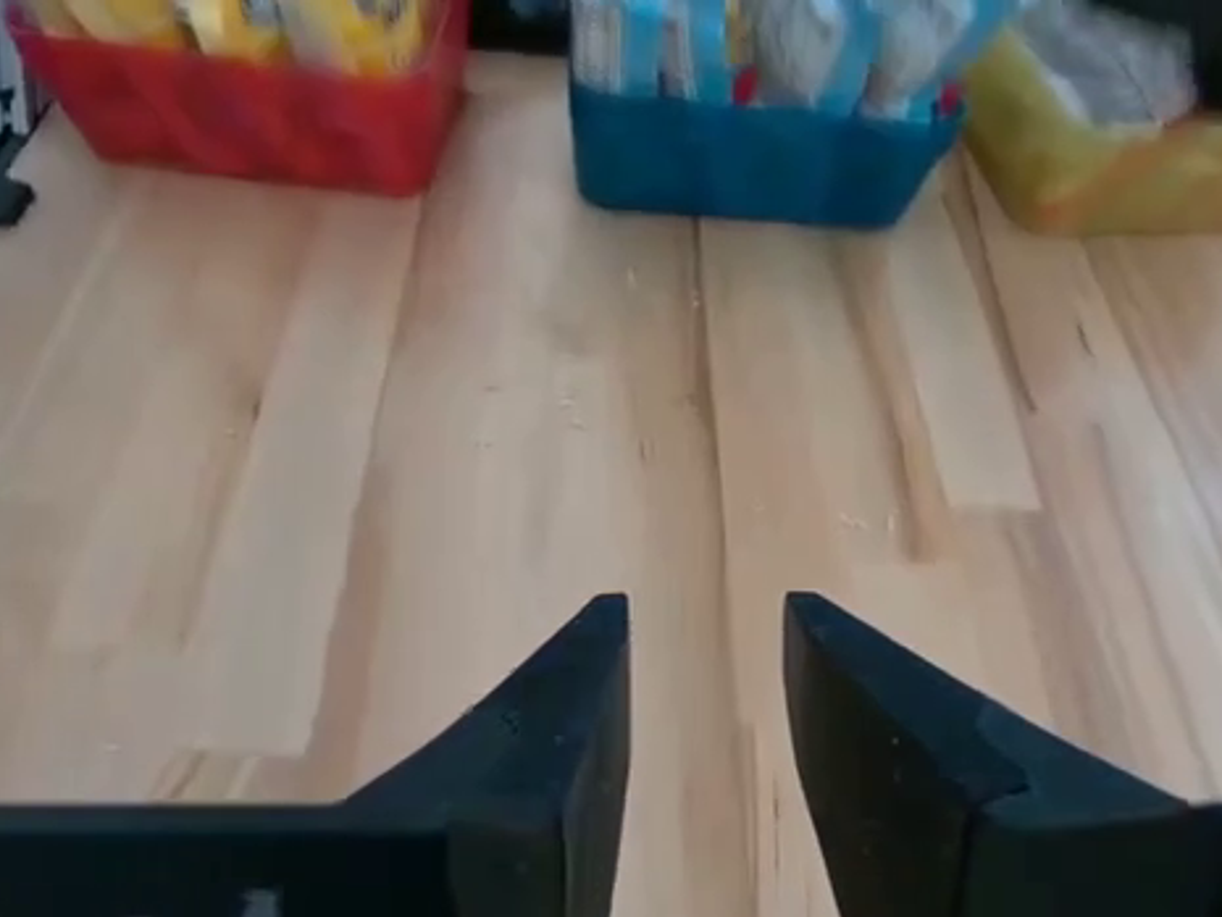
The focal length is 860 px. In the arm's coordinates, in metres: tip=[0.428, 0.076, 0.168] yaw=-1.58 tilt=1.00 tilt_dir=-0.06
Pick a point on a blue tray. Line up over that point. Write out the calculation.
Blue tray: pixel (760, 153)
Spot straight below the gripper: (619, 900)
Error right in the picture ≈ 0.058 m
Error up in the picture ≈ 0.308 m
Picture right, in the arm's axes = (cos(yaw), sin(yaw)) = (cos(-1.58), sin(-1.58)) = (-0.009, -1.000)
Picture up, in the arm's axes = (-sin(yaw), cos(yaw)) = (1.000, -0.009)
Move = error right × picture right + error up × picture up = 0.058 × (-0.009, -1.000) + 0.308 × (1.000, -0.009) = (0.307, -0.061) m
New position = tip + move = (0.428, 0.076) + (0.307, -0.061) = (0.735, 0.015) m
Length of the move = √(0.307² + (-0.061)²) = 0.313 m
Lined up already (within 0.02 m)? 0.313 ≥ 0.02, so no
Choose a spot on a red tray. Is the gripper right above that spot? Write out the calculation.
Red tray: pixel (232, 119)
Spot straight below the gripper: (619, 900)
Error right in the picture ≈ -0.184 m
Error up in the picture ≈ 0.311 m
Picture right, in the arm's axes = (cos(yaw), sin(yaw)) = (cos(-1.58), sin(-1.58)) = (-0.009, -1.000)
Picture up, in the arm's axes = (-sin(yaw), cos(yaw)) = (1.000, -0.009)
Move = error right × picture right + error up × picture up = -0.184 × (-0.009, -1.000) + 0.311 × (1.000, -0.009) = (0.313, 0.181) m
New position = tip + move = (0.428, 0.076) + (0.313, 0.181) = (0.741, 0.257) m
Length of the move = √(0.313² + 0.181²) = 0.362 m
Lined up (within 0.02 m)? 0.362 ≥ 0.02, so no
